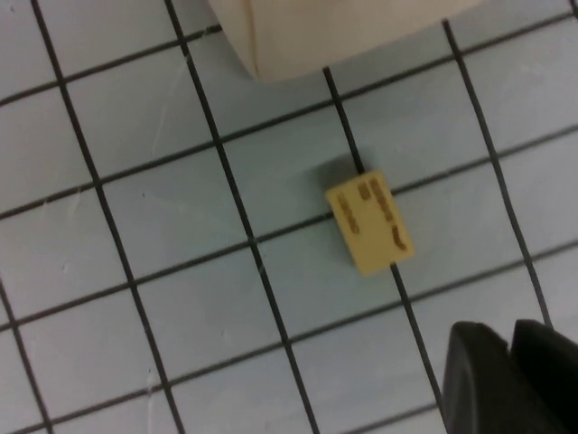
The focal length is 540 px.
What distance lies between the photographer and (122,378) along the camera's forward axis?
0.213 m

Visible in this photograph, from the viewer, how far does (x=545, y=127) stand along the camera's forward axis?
0.211 meters

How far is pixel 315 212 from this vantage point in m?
0.213

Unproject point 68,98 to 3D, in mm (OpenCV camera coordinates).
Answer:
(-84, -49, 214)

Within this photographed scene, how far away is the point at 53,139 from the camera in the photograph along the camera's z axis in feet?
0.701

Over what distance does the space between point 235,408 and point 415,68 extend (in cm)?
14.9

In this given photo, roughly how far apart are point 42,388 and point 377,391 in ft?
0.427

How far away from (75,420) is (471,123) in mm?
192

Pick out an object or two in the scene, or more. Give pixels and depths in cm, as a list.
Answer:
- eraser [370, 225]: 20.5 cm

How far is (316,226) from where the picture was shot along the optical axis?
21.3 cm

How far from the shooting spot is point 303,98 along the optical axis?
21.3cm

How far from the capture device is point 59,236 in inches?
8.41

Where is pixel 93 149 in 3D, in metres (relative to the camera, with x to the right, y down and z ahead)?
(-0.075, -0.029, 0.213)

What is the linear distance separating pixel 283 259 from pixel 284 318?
2.3 cm

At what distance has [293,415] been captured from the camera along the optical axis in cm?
21.3
